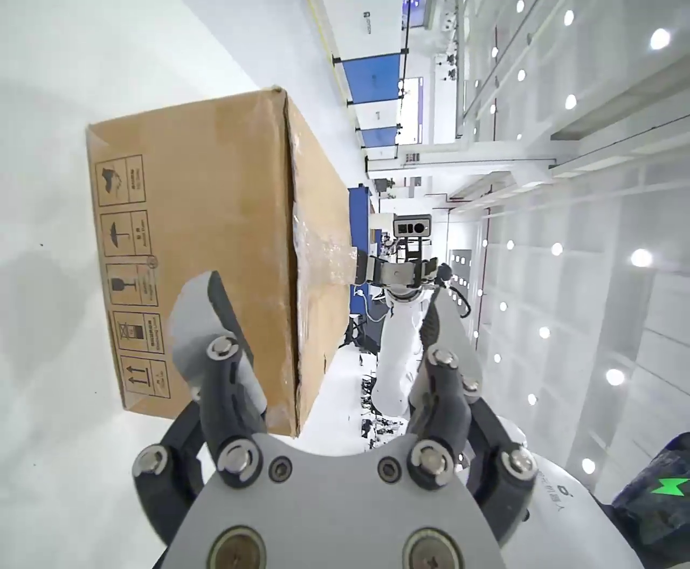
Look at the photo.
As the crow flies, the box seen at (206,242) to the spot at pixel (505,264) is 7.75 m.
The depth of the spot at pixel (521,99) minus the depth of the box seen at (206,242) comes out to 4.61 m.
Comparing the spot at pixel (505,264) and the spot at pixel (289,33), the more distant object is the spot at pixel (505,264).
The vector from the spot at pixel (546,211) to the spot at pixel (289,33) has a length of 5.58 m.
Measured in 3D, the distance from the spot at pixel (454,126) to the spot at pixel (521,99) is 1.29 m.
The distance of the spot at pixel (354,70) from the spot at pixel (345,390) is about 5.86 m.
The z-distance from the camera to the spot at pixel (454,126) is 5.57 m.
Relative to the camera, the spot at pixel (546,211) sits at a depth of 5.06 m.
